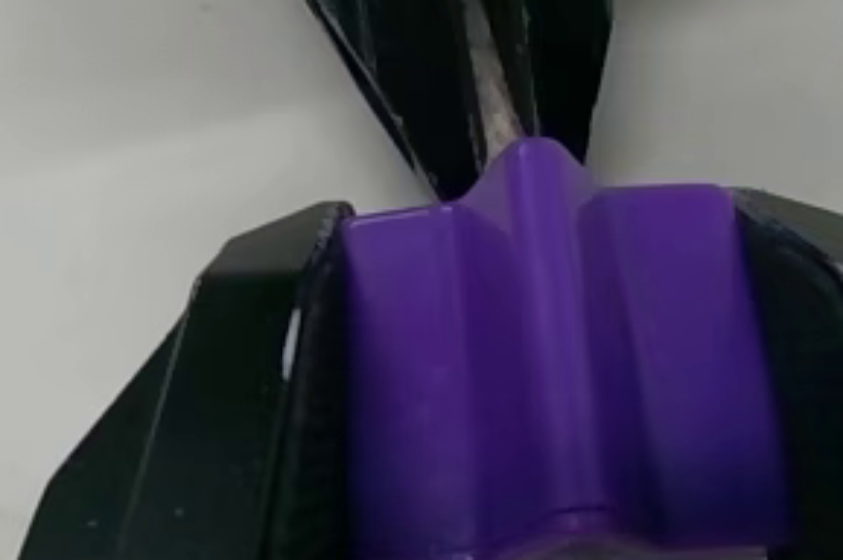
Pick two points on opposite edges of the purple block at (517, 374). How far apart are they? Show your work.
Real span ≈ 2.9 cm
Opposite edges: (353, 377), (765, 370)
Apparent span = √((765 − 353)² + (377 − 370)²) = 412 px
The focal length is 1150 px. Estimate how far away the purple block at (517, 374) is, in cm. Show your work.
Depth = focal length × real span / apparent span = 1150 × 2.9 / 412 = 8.1 cm
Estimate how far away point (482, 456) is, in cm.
7.6
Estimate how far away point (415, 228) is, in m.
0.086
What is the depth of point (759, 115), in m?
0.118
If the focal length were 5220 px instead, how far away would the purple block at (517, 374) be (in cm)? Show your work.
Depth = focal length × real span / apparent span = 5220 × 2.9 / 412 = 36.7 cm
